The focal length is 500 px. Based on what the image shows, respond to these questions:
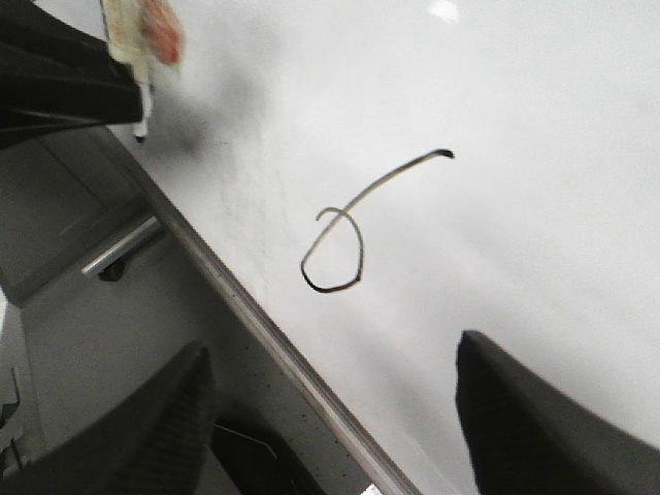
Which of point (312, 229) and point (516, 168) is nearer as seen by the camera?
point (516, 168)

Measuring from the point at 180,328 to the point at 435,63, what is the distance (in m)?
1.23

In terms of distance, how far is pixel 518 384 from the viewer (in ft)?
0.29

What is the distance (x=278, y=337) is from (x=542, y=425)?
253 mm

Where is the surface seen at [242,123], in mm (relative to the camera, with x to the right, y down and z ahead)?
(-56, -69, 307)

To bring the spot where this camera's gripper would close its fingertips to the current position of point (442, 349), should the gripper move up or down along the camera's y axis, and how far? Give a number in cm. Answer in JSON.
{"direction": "down", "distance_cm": 2.1}

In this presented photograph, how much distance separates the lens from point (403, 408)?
0.854 ft

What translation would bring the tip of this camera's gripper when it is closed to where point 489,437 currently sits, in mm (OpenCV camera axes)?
(29, 6, -21)

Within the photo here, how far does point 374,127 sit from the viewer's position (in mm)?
242

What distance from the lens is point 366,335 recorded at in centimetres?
26.9

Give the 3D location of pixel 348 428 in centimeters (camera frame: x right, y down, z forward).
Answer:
(0.8, 10.9, 28.8)

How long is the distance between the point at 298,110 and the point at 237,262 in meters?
0.11

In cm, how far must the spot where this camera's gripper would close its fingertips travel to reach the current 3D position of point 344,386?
17.7

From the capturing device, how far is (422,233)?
0.768 ft

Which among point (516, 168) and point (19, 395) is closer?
point (516, 168)

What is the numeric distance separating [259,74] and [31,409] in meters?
0.47

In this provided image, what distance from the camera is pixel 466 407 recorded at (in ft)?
0.35

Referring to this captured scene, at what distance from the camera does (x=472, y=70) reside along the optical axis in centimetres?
20.6

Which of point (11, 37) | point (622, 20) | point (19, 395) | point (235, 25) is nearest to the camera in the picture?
point (622, 20)

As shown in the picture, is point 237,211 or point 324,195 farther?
point 237,211

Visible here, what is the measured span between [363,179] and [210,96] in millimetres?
131

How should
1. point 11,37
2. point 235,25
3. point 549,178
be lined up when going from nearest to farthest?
point 549,178
point 11,37
point 235,25

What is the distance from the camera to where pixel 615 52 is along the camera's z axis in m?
0.17

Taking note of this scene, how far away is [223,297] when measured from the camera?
1.130ft

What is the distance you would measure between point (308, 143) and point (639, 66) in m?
0.16

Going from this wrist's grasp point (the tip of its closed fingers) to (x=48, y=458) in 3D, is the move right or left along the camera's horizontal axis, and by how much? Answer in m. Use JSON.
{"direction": "left", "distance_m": 0.040}

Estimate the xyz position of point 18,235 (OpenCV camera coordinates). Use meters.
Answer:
(-0.790, -0.003, 1.274)
